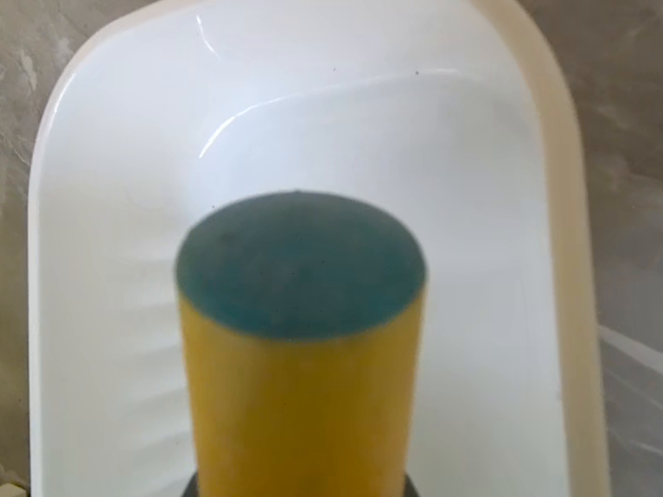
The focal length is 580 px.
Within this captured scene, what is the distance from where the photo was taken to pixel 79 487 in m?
0.203

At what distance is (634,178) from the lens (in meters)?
0.155

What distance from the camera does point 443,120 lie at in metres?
0.174

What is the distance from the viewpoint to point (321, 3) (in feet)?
0.493

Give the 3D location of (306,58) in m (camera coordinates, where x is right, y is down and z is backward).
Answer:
(-0.008, -0.057, -0.181)

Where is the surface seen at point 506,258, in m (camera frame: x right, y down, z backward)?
(0.048, 0.001, -0.169)

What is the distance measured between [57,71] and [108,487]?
0.602ft

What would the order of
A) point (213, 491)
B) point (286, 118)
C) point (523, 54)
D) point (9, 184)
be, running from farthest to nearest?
1. point (9, 184)
2. point (286, 118)
3. point (523, 54)
4. point (213, 491)

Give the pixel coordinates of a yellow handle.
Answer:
[294, 411]

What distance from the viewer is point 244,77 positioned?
0.194 m

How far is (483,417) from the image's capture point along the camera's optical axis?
177mm

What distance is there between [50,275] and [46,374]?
3.1cm

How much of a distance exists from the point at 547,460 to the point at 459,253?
5.5 cm

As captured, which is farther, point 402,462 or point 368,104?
point 368,104

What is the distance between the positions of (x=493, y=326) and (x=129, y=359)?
12.7cm

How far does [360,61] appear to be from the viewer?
17.9cm

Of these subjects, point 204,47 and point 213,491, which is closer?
point 213,491

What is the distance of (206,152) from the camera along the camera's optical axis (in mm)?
221
